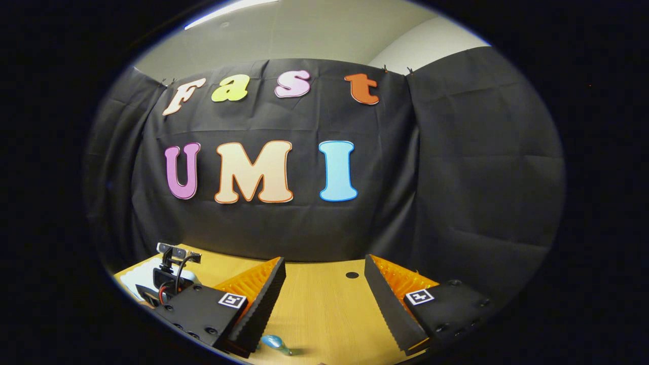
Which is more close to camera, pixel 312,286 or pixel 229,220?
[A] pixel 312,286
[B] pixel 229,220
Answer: A
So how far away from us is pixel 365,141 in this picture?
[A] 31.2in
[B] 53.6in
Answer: A
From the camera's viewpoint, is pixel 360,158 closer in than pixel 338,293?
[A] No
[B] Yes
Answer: A
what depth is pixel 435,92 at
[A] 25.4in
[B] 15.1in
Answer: A
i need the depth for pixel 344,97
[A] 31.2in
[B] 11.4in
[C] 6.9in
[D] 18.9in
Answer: A
